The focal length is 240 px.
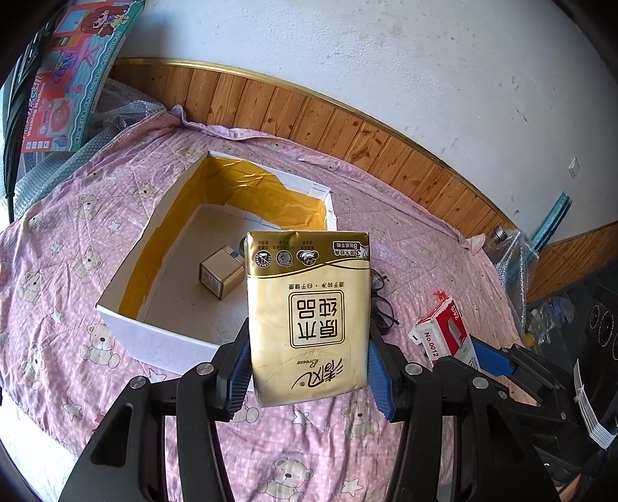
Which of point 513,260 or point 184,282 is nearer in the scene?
point 184,282

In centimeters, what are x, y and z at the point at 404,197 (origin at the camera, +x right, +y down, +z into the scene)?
(33.8, -22.8, 77.0)

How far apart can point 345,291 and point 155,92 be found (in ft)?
2.880

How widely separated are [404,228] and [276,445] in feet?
2.212

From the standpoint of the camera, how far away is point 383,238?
604 millimetres

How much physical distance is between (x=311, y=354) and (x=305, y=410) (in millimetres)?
225

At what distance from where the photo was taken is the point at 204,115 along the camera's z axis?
59.4 centimetres

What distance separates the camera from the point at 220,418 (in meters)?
0.063

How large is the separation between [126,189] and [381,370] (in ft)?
1.648

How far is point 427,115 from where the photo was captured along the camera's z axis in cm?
56.8

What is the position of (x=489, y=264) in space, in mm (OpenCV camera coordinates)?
(741, 11, 768)

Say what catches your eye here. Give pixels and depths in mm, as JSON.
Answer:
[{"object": "gold tissue pack", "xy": [306, 309], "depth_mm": 91}, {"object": "small tan box", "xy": [222, 276], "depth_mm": 289}, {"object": "open white box", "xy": [154, 343], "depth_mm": 164}]

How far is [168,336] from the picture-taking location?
149 mm

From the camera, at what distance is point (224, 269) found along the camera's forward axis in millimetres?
298

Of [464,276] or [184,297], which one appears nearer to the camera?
[184,297]

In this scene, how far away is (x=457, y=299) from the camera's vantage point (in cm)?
56.6

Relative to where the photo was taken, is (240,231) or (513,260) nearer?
(240,231)

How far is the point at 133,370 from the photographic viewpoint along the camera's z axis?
20.2cm
